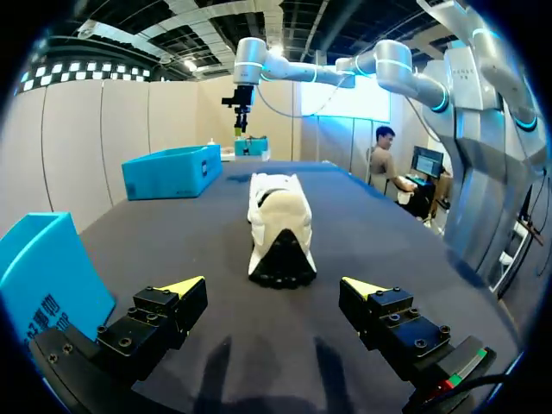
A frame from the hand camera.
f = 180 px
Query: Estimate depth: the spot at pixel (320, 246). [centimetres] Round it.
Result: In this image, the depth of the spot at pixel (320, 246) is roughly 31 centimetres.
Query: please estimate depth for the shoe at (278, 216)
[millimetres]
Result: Measured from the camera, the shoe at (278, 216) is 213 millimetres away.
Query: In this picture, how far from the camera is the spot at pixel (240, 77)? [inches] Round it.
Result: The camera is separated from the spot at pixel (240, 77) by 19 inches.
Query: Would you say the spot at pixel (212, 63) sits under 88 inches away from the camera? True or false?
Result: false
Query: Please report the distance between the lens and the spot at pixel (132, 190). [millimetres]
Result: The camera sees the spot at pixel (132, 190) at a depth of 497 millimetres.
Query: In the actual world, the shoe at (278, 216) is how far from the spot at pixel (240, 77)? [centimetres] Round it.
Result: The shoe at (278, 216) and the spot at pixel (240, 77) sit about 55 centimetres from each other.
